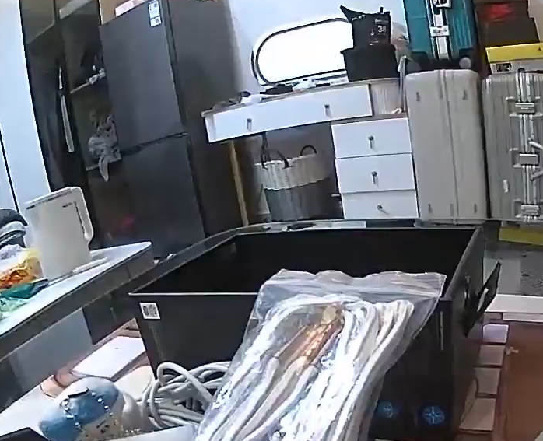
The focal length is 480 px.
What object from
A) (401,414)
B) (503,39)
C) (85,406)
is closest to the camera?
(85,406)

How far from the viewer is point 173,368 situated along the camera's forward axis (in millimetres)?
236

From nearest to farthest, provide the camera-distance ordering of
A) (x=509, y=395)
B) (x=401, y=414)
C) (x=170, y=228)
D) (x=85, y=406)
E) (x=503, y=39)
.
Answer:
(x=85, y=406)
(x=401, y=414)
(x=509, y=395)
(x=503, y=39)
(x=170, y=228)

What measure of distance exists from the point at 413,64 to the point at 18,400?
1939mm

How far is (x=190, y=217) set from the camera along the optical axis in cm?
253.2

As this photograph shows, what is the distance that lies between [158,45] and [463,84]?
1491 mm

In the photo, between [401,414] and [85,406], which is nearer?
[85,406]

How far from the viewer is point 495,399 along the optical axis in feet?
0.709

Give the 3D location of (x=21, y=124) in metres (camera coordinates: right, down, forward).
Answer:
(-1.772, -0.808, 3.064)

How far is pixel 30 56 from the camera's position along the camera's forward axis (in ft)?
9.496

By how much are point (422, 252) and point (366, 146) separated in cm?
181.6

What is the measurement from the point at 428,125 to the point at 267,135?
3.267 ft

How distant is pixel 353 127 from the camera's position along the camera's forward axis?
80.84 inches

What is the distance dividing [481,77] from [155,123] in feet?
5.245

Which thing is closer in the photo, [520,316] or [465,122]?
[520,316]

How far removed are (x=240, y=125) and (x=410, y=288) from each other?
2.191 m

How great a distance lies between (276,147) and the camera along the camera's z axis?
2.639 meters

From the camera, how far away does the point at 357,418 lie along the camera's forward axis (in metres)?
0.141

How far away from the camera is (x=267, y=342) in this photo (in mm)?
178

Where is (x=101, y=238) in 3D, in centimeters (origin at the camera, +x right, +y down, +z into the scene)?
(-113.1, 6.4, 307.1)

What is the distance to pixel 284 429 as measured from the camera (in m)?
0.148

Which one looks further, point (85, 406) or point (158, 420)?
point (158, 420)

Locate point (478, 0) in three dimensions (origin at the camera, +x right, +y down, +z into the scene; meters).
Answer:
(0.821, -1.030, 1.806)
